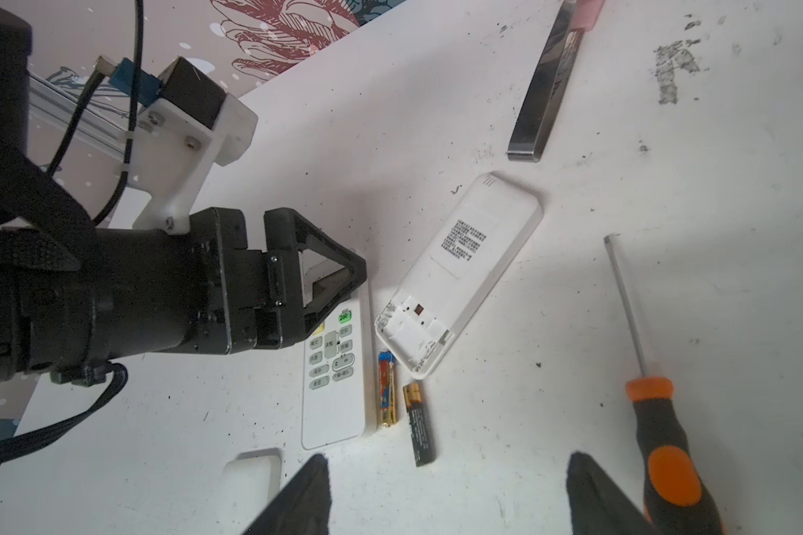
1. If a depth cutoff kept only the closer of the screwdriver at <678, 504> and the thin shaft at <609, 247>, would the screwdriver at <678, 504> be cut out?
no
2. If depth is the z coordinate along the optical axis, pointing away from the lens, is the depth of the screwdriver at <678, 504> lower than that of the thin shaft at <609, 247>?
yes
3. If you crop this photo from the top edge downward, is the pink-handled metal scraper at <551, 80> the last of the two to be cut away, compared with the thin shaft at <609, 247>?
no
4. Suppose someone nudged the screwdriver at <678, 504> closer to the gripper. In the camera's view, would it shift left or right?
left
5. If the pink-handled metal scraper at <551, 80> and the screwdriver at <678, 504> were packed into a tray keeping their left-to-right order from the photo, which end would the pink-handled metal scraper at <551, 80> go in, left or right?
left
